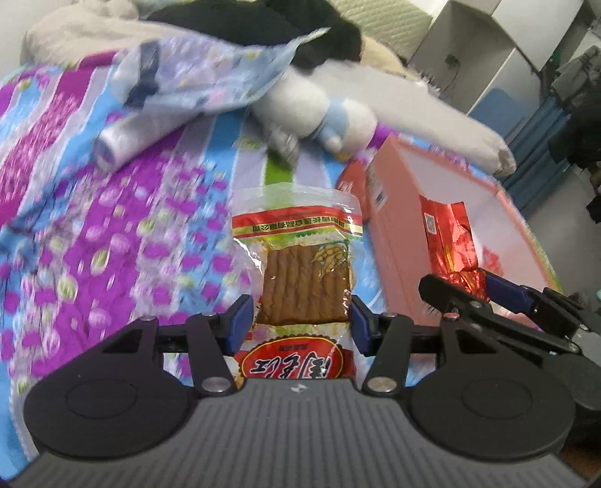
1. Check if the spot at pixel (385, 9) is closer to camera than the spot at pixel (160, 311).
No.
2. What depth does the camera see the spot at pixel (476, 168) at (m)?
0.872
3. If I'm looking through this camera, how far away is the spot at pixel (144, 292) (m)?
0.230
